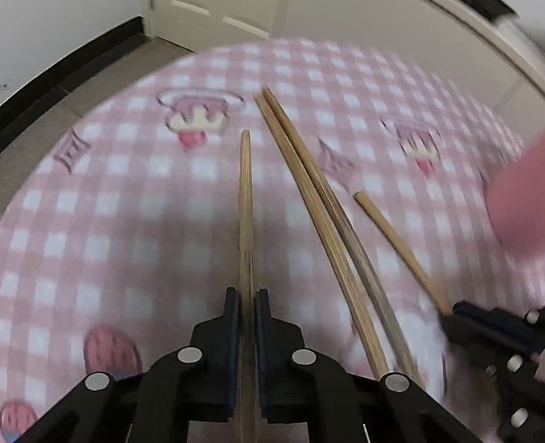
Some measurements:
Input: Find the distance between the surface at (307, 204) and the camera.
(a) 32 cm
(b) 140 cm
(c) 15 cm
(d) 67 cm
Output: (c) 15 cm
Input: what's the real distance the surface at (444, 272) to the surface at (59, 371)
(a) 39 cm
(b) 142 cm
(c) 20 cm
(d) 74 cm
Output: (c) 20 cm
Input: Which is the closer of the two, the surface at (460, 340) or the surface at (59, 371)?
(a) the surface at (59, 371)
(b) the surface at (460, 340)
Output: (a) the surface at (59, 371)
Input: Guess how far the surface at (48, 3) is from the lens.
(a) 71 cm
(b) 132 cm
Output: (a) 71 cm
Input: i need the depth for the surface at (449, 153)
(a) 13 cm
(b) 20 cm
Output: (b) 20 cm
